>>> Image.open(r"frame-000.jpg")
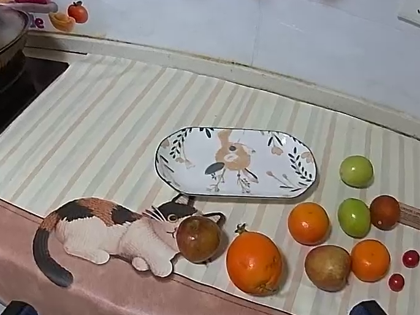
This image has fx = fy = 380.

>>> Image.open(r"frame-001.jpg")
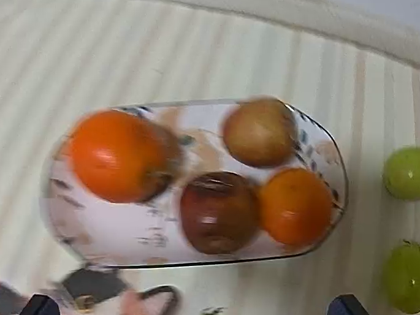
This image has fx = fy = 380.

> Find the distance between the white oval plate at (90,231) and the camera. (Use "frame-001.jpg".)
Maybe 12.8 inches.
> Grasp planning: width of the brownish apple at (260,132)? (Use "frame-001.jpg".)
Close to 2.6 inches.
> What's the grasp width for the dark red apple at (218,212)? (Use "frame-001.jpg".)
2.5 inches
